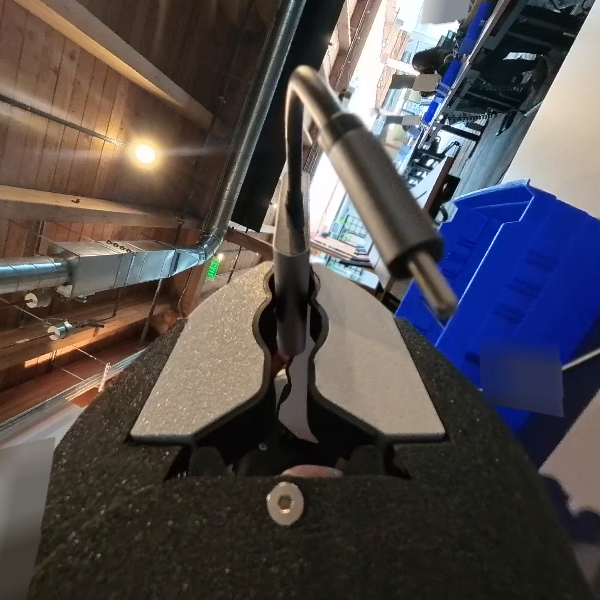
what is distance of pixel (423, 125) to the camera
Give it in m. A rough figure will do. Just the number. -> 4.2
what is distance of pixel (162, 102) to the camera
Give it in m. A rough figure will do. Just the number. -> 3.1
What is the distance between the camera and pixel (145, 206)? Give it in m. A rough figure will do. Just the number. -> 3.5
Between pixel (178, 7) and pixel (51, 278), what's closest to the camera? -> pixel (51, 278)
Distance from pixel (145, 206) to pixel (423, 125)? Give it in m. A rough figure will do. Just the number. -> 3.8
